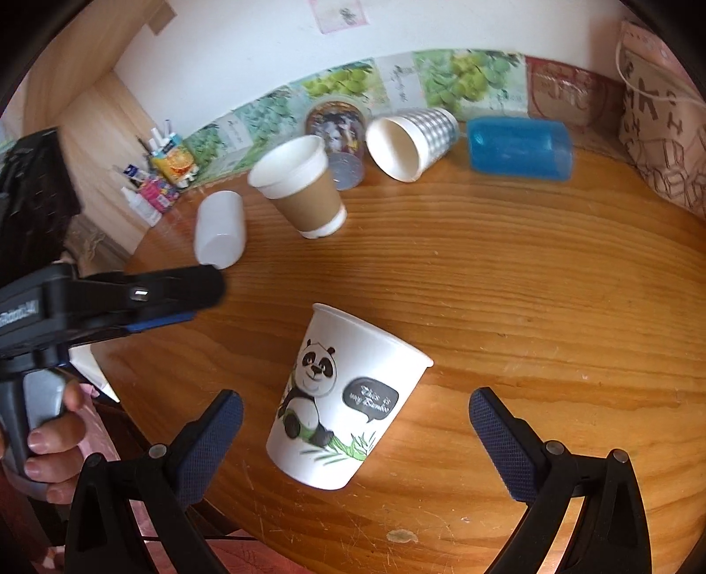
**Question:** Need depth of the table near 530,309 from the camera.
**Answer:** 16.1cm

**Question:** Need depth of the panda cup near 349,398 from the camera.
**Answer:** 11.6cm

**Question:** Need depth of the point at 375,406 from the camera.
**Answer:** 11.8cm

**Question:** Need depth of the point at 136,394 from the camera.
**Answer:** 25.6cm

**Question:** Need depth of the point at 169,291 from the camera.
**Answer:** 8.2cm

**Question:** Need depth of the point at 260,296 from the camera.
**Answer:** 24.7cm

**Question:** Give the depth of the point at 192,271 relative to the camera.
**Answer:** 9.2cm

**Question:** What is the depth value of the point at 373,273?
**Answer:** 21.7cm

